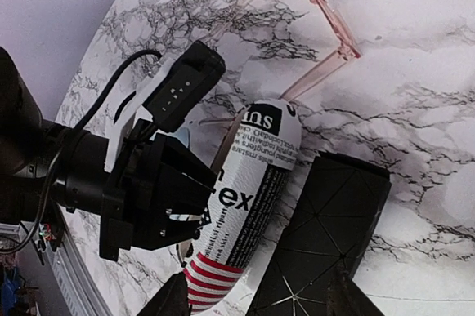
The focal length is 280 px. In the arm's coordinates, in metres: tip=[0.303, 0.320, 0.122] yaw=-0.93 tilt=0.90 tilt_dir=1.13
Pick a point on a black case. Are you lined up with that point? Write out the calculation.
Black case: pixel (328, 233)
Spot straight below the gripper: (322, 263)
Error right in the picture ≈ 0.004 m
Error up in the picture ≈ 0.019 m
Picture right, in the arm's axes = (cos(yaw), sin(yaw)) = (cos(-0.93), sin(-0.93)) = (0.598, -0.802)
Picture up, in the arm's axes = (-sin(yaw), cos(yaw)) = (0.802, 0.598)
Move = error right × picture right + error up × picture up = 0.004 × (0.598, -0.802) + 0.019 × (0.802, 0.598) = (0.018, 0.008) m
Goal = tip + move = (0.303, 0.320) + (0.018, 0.008) = (0.321, 0.328) m
Distance to move = √(0.018² + 0.008²) = 0.01970 m
Lined up (within 0.02 m)? 0.01970 < 0.02, so yes
